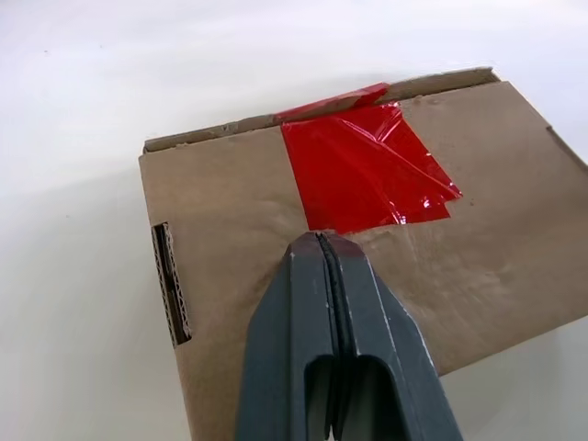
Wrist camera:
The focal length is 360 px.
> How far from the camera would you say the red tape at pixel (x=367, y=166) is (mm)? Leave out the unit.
121
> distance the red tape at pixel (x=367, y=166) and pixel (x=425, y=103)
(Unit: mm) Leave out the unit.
41
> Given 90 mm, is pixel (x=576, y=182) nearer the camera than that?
No.
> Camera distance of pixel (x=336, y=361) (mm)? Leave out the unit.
58
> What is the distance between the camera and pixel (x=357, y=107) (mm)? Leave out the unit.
135
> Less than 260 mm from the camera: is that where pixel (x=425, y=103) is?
Yes.
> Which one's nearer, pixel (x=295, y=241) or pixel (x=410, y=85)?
pixel (x=295, y=241)
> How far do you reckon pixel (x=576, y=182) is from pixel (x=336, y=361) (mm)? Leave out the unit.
116
